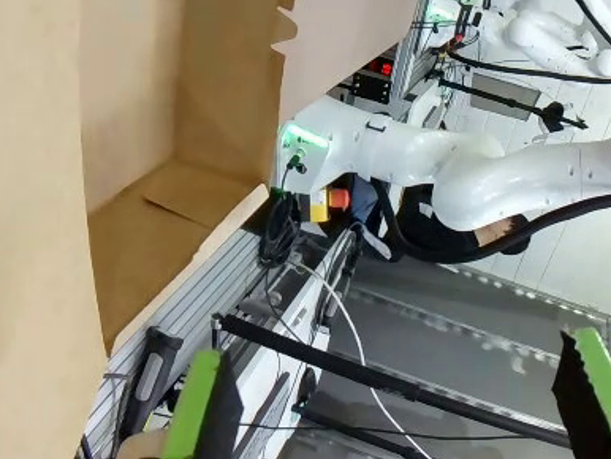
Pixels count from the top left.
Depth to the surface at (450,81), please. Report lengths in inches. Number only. 99.4
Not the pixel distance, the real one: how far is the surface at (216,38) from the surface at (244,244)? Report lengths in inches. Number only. 27.8
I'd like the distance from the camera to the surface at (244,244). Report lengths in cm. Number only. 105.0
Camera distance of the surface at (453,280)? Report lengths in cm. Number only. 451.6
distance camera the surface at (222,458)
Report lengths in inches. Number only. 4.7
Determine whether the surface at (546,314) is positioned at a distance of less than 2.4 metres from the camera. No
